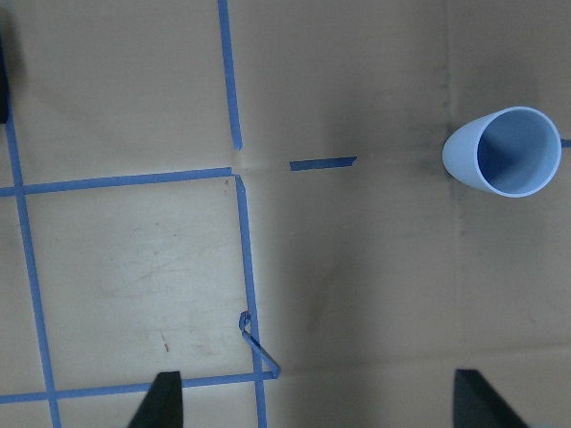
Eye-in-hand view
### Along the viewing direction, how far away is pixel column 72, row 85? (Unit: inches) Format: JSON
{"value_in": 18.6}

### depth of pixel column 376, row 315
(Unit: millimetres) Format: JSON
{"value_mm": 512}

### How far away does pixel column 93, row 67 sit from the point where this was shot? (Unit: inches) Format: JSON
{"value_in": 18.5}

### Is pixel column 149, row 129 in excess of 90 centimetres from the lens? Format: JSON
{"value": false}

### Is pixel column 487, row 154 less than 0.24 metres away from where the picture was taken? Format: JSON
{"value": false}

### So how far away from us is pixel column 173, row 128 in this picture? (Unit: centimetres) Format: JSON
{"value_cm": 48.1}

